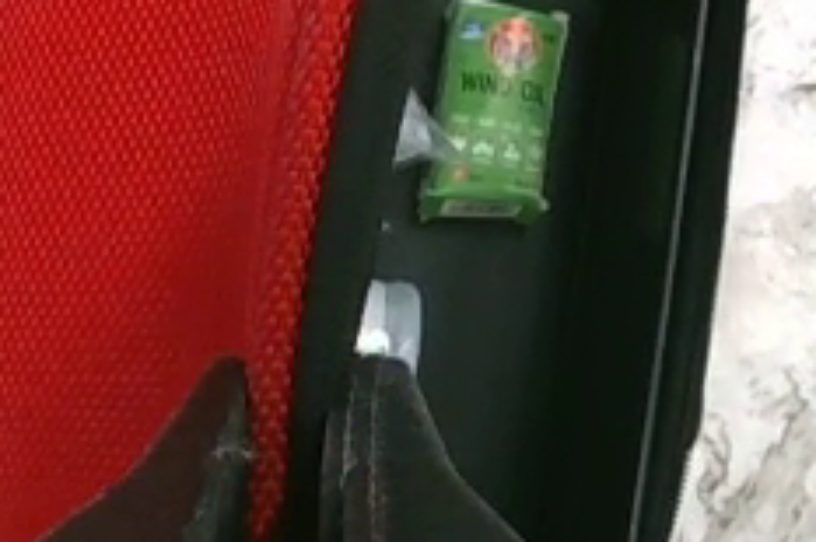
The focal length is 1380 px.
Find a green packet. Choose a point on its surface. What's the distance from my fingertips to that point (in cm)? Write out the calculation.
Where the fingertips would meet: at (303, 392), depth ≈ 14.9 cm
Green packet: at (492, 99), depth ≈ 37.8 cm
Forward = object depth - fingertip depth = 37.8 - 14.9 = 22.9 cm
Right of the fingertips ≈ 4.1 cm
Down from the fingertips ≈ -5.2 cm
Straight-line distance = √(forward² + right² + down²) = √(22.9² + 4.1² + (-5.2)²) = 23.8 cm
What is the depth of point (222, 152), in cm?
13.8
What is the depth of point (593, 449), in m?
0.36
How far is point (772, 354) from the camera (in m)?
0.42
